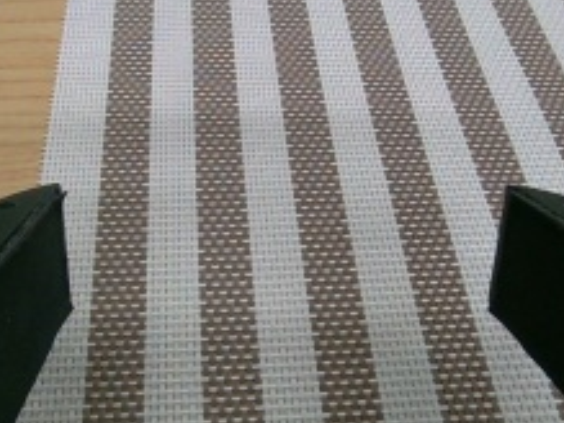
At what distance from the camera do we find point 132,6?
159mm

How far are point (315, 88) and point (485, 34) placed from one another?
5.6 cm

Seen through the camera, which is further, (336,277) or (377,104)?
(377,104)

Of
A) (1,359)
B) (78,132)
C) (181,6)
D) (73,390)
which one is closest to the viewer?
(1,359)

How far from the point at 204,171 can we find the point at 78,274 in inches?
1.48

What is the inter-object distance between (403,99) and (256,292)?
2.65 inches

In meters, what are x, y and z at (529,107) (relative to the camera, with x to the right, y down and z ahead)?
(0.065, -0.028, 0.152)

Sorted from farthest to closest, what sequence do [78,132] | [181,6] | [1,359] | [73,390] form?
[181,6], [78,132], [73,390], [1,359]

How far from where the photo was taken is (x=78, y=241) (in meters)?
0.121

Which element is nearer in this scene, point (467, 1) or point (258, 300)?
point (258, 300)

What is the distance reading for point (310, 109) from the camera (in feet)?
0.476

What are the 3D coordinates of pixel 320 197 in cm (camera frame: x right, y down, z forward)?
(0.9, -0.3, 13.2)

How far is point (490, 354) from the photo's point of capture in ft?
0.386

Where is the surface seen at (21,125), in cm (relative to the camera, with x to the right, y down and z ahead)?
(-6.6, -2.2, 13.5)

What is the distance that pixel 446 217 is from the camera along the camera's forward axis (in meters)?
0.133

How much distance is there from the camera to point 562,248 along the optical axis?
0.082 m

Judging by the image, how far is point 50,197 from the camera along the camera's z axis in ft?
0.281

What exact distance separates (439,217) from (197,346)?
0.062m

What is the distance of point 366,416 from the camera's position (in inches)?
4.29

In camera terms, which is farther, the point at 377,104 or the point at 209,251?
the point at 377,104

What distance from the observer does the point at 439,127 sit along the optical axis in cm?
14.6

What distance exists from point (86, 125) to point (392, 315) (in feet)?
0.281
